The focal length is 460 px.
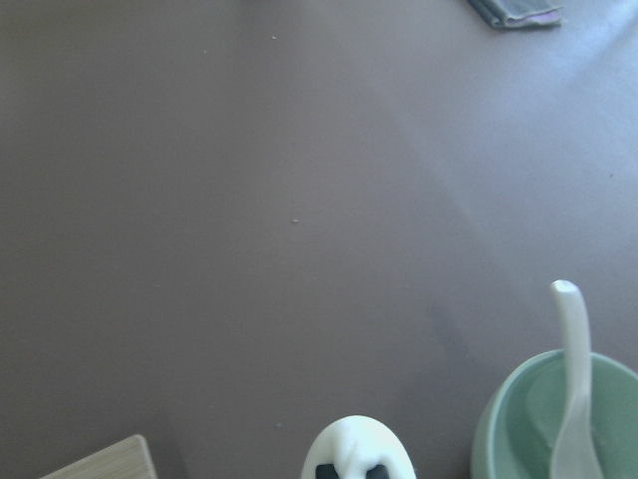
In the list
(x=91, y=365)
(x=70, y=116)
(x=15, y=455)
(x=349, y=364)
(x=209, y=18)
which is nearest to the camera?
(x=15, y=455)

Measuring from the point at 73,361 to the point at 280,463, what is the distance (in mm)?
130

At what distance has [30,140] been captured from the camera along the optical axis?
33.5 cm

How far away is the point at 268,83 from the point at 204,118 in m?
0.075

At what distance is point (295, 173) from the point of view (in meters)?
0.372

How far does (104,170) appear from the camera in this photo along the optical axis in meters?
0.334

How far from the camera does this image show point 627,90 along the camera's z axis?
55.1 cm

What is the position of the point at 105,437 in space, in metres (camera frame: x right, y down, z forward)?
(-0.113, 0.103, 0.245)

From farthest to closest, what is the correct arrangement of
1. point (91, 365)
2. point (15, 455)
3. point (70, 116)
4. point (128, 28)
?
point (128, 28), point (70, 116), point (91, 365), point (15, 455)

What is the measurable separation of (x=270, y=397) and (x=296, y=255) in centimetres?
10.0

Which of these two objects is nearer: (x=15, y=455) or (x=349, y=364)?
(x=15, y=455)

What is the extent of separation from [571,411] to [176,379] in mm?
227

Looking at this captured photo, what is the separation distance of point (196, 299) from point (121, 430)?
0.280 ft

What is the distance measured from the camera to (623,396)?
0.271 m

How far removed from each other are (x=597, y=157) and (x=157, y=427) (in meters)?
0.467

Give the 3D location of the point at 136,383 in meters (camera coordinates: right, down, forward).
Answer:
(-0.104, 0.080, 0.263)

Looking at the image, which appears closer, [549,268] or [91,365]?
[91,365]

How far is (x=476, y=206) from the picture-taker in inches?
15.54

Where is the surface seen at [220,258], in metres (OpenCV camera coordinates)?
(-0.067, 0.011, 0.316)

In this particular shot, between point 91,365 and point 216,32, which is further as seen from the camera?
point 216,32

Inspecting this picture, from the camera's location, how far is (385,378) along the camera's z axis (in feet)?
0.972

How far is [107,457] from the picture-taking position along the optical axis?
228 mm

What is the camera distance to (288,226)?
343 millimetres
